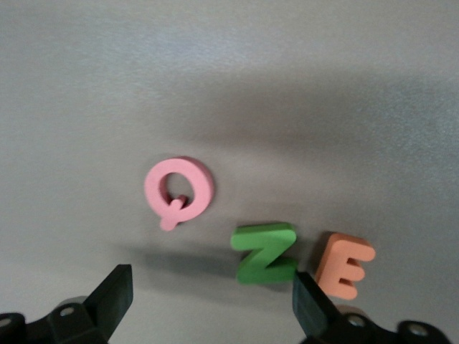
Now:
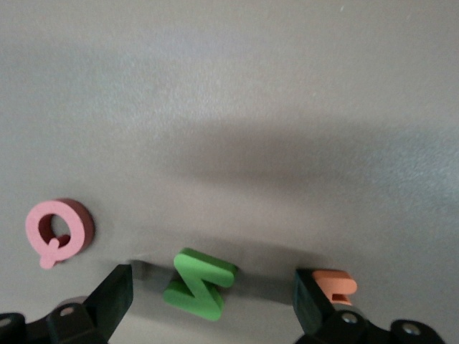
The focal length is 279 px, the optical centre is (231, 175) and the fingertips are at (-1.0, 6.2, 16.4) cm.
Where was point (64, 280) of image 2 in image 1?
[179, 243]
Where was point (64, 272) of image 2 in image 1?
[180, 235]
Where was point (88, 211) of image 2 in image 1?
[209, 170]
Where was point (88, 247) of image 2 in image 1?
[208, 208]
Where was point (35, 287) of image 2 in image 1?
[151, 249]
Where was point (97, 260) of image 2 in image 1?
[214, 221]
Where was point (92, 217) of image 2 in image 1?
[213, 177]
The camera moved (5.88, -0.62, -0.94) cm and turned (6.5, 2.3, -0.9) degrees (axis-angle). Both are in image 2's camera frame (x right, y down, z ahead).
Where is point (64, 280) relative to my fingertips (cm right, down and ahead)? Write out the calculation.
Same point in image 1: (179, 243)
Lens distortion: small
Without the rotation = (179, 243) rotated by (-6.5, -2.3, 0.9) degrees = (164, 277)
Parallax in x = 164 - 64 = 100 px
Pixels from centre = 164 - 231 = -67 px
Depth = (focal length × move right - pixels from centre × move ahead) / parallax = (279 × 5.88 - (-67) × (-0.94)) / 100 = (1640.52 - 62.98) / 100 = 1577.54 / 100 = 15.8 cm
Right of the camera ≈ -9.6 cm
Down from the camera ≈ 6.1 cm
From the fingertips = (right, down, depth) - fingertips = (-9.6, 6.1, 15.8) - (-1.0, 6.2, 16.4) = (-8.6, -0.1, -0.6) cm
If I closed now, would that point be between the fingertips? no
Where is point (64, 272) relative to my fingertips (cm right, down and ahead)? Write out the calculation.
Same point in image 1: (180, 235)
Lens distortion: small
Without the rotation = (180, 235) rotated by (-6.5, -2.3, 0.9) degrees = (165, 269)
Parallax in x = 165 - 64 = 101 px
Pixels from centre = 165 - 231 = -66 px
Depth = (focal length × move right - pixels from centre × move ahead) / parallax = (279 × 5.88 - (-66) × (-0.94)) / 101 = (1640.52 - 62.04) / 101 = 1578.48 / 101 = 15.6 cm
Right of the camera ≈ -9.5 cm
Down from the camera ≈ 5.5 cm
From the fingertips = (right, down, depth) - fingertips = (-9.5, 5.5, 15.6) - (-1.0, 6.2, 16.4) = (-8.5, -0.7, -0.8) cm
If I closed now, would that point be between the fingertips? no
